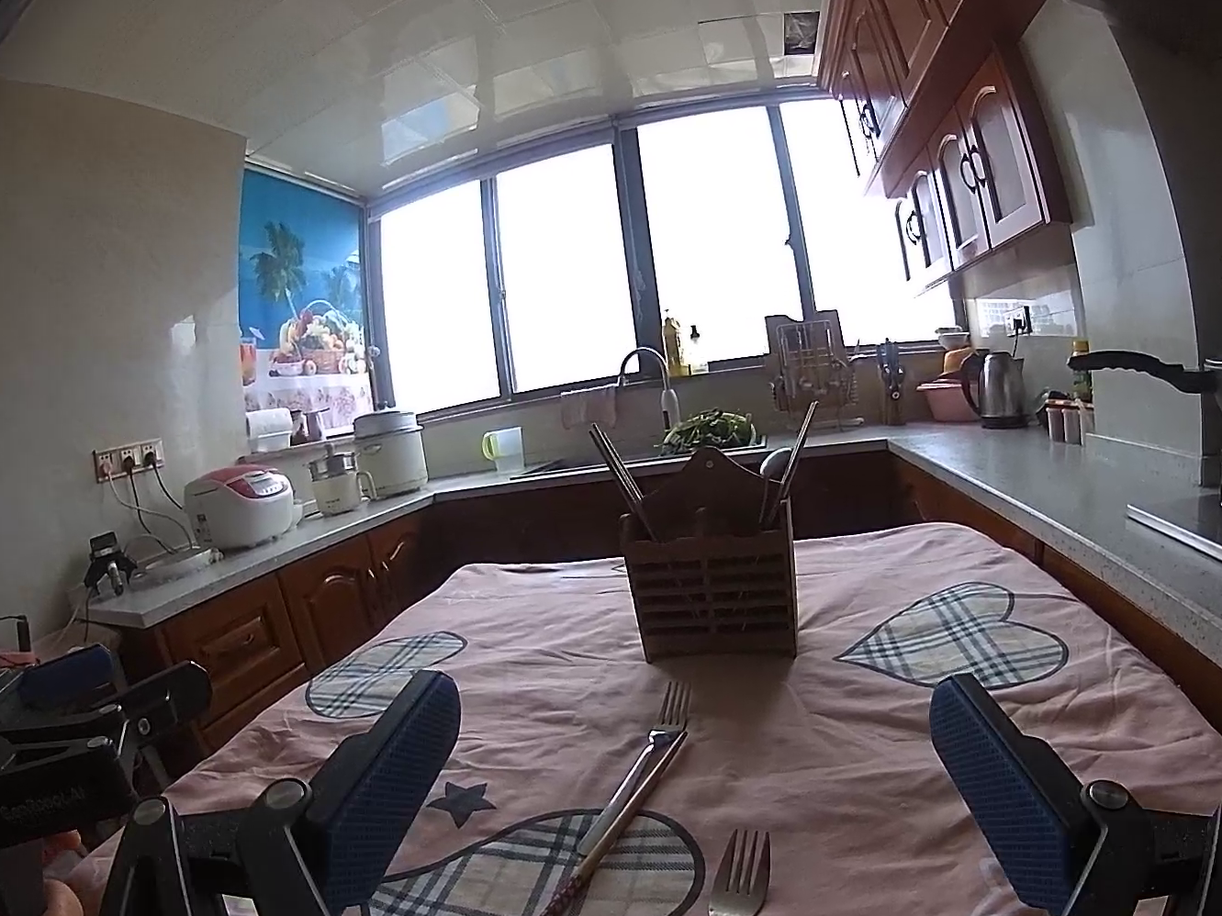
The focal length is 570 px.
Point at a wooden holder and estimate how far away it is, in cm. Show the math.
Pixel: (707, 595)
Endpoints: (630, 592), (794, 577)
Size in the image = sqrt((794 - 630)**2 + (592 - 577)**2) = 165 px
Actual size ~ 14.6 cm
Distance = focal length * actual size / size in the image = 570 * 14.6 / 165 = 50.4 cm
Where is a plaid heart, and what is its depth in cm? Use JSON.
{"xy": [962, 628], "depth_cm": 45.8}
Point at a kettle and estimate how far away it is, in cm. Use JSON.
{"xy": [998, 371], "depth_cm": 143.4}
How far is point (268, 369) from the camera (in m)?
1.69
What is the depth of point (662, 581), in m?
0.50
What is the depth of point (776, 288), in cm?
218.3
